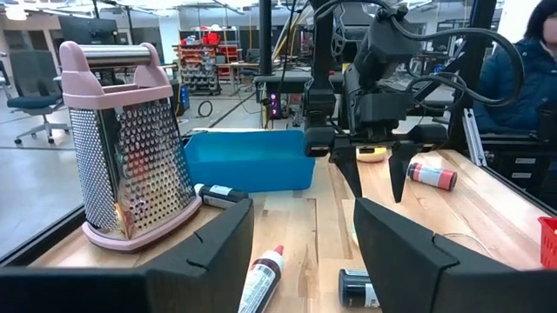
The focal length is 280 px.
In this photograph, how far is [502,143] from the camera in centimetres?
71.1

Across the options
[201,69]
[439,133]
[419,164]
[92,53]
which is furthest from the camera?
[201,69]

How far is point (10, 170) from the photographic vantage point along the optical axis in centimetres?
272.3

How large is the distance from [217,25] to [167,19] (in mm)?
806

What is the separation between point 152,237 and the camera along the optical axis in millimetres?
368

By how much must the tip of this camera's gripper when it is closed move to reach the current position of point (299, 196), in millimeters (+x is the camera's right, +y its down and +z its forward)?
(24, 49, 397)

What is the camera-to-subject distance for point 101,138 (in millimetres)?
318

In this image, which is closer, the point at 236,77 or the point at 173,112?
the point at 173,112

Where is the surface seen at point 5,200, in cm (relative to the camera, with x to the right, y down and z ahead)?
(-216.5, 32.6, 219.3)

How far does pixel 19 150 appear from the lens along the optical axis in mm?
3235

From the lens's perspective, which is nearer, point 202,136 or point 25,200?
point 202,136

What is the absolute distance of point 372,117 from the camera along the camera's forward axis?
33.1 centimetres

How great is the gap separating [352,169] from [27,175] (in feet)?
10.980

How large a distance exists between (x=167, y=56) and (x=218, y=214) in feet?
16.510

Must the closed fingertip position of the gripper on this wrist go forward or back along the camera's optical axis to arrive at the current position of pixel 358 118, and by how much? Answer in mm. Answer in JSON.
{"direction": "forward", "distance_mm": 262}

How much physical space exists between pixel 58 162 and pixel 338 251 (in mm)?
3481

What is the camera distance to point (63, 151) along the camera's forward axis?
10.489ft

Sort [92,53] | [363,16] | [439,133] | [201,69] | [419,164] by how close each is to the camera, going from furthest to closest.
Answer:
[201,69] > [419,164] > [363,16] > [439,133] > [92,53]

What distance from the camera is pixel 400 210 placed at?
0.457 m

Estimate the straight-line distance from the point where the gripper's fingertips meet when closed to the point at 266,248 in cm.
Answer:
28.6

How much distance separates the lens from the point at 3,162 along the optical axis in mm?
2909

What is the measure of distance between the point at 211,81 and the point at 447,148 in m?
4.733

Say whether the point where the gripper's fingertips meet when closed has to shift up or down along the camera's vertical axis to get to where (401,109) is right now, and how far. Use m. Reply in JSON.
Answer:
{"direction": "up", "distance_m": 0.078}

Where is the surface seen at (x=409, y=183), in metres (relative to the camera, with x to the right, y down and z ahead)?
(0.251, 0.049, 0.548)

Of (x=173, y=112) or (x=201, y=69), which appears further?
(x=201, y=69)

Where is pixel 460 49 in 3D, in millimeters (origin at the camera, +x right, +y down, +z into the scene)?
(414, -253, 641)

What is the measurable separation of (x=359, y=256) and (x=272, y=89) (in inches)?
34.98
